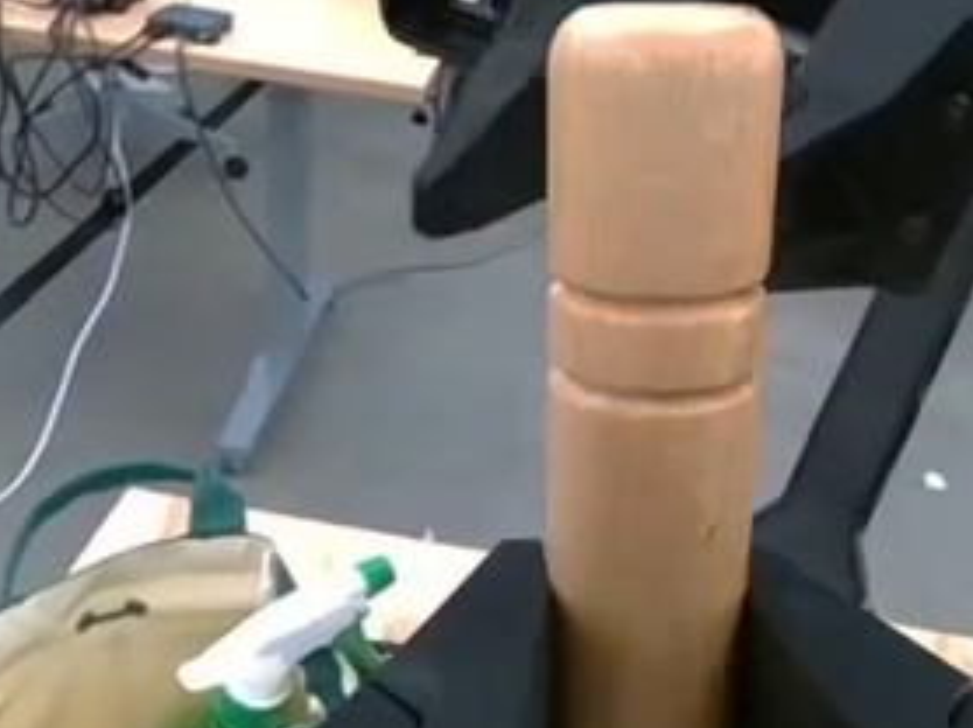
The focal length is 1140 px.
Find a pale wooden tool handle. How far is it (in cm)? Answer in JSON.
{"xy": [663, 68], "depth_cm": 7.5}
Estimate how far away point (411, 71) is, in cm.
179.3
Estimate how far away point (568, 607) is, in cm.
9.2
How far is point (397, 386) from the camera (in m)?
2.45
